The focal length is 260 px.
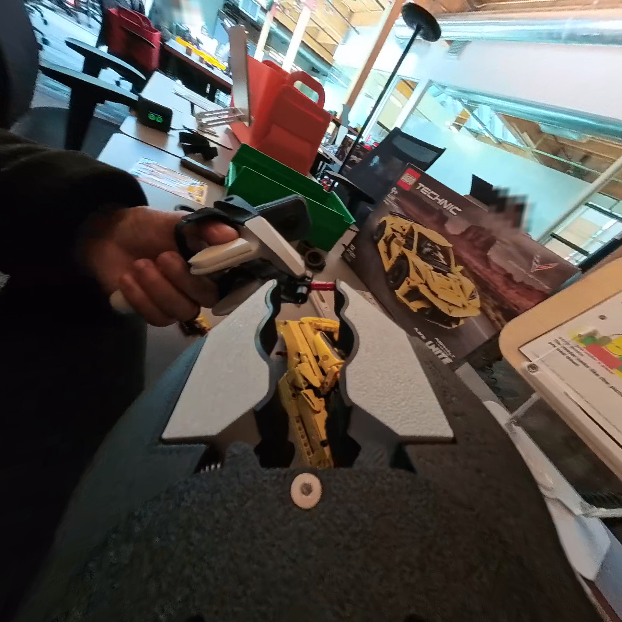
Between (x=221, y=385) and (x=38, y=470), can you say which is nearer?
(x=221, y=385)

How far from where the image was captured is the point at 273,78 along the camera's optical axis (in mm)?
879

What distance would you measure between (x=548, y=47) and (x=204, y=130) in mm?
4639

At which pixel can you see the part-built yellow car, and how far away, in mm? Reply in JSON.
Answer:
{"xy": [309, 370], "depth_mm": 273}

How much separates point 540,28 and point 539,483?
4.514 metres

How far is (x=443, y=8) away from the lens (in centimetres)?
412.1

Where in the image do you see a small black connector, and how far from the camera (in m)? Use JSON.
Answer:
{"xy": [298, 290], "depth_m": 0.141}

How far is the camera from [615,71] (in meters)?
2.662

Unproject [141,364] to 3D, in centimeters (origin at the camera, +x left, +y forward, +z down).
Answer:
(14.8, 22.8, 4.7)

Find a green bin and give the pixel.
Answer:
(285, 191)

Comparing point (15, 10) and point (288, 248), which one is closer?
point (288, 248)

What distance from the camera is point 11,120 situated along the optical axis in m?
0.729

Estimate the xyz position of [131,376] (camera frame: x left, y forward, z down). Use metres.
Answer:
(0.146, 0.212, 0.053)

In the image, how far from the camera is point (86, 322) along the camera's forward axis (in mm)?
220

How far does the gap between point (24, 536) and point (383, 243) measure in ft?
2.085

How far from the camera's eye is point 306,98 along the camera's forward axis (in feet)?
3.061

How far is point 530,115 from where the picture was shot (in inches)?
140.32

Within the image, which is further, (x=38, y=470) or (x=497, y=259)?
(x=497, y=259)

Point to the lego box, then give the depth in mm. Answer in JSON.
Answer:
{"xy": [471, 256], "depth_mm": 480}

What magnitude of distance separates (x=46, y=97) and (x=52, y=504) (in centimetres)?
316.4

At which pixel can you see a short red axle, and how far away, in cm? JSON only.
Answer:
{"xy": [322, 286], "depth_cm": 14.1}

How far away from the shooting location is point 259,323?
100 mm
